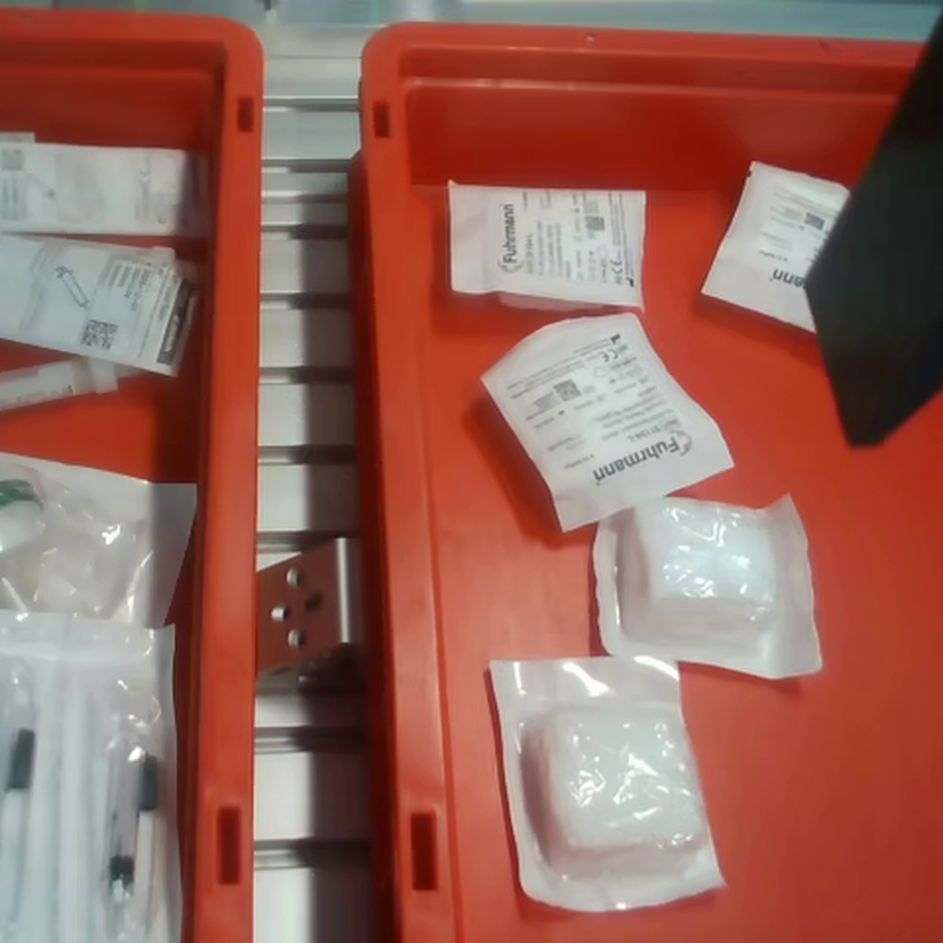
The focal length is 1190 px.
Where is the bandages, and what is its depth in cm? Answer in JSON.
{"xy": [604, 417], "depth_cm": 47.2}
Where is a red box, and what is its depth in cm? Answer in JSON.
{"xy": [869, 688], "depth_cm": 45.3}
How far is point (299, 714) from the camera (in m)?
0.442
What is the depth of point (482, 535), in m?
0.477
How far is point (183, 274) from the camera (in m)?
0.513
